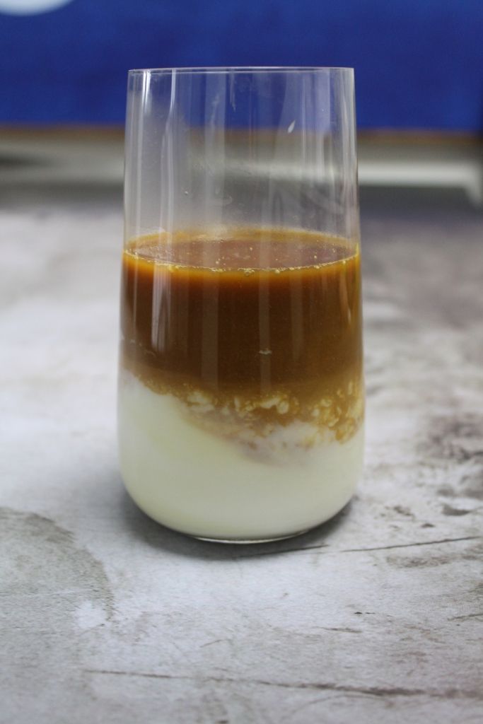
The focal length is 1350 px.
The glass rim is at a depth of 36.9 cm.
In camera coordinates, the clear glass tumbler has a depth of 37.7 cm.
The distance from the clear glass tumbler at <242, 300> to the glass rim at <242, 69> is 6.3 cm.
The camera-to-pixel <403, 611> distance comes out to 37.4 cm.
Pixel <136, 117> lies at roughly 39.0 cm from the camera.
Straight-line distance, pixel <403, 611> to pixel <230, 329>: 9.2 cm.
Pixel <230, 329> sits 38.0 cm from the camera.
